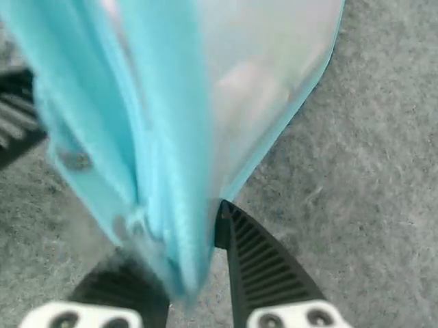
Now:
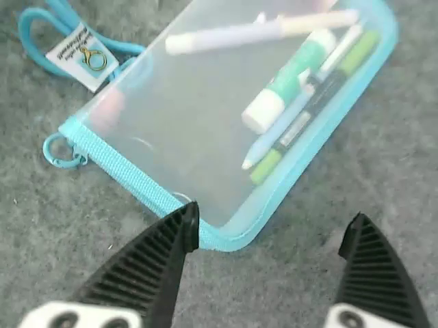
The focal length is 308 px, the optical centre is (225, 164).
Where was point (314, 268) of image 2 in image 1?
out of view
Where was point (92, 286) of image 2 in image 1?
on the gripper
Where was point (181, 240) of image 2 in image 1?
on the gripper
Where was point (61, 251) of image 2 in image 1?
hidden
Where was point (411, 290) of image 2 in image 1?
on the gripper
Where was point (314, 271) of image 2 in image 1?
out of view
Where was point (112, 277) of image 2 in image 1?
on the gripper
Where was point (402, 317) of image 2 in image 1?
on the gripper
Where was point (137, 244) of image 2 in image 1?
on the gripper
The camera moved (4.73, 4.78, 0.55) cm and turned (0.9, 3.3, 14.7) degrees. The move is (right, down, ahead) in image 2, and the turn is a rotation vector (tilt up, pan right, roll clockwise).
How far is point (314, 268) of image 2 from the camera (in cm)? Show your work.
In image 1: out of view, so can't triangulate
Depth by eye ≈ 21.9 cm
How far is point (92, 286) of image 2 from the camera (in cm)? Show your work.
In image 1: it moves with the camera, so can't triangulate
Depth by eye ≈ 8.3 cm
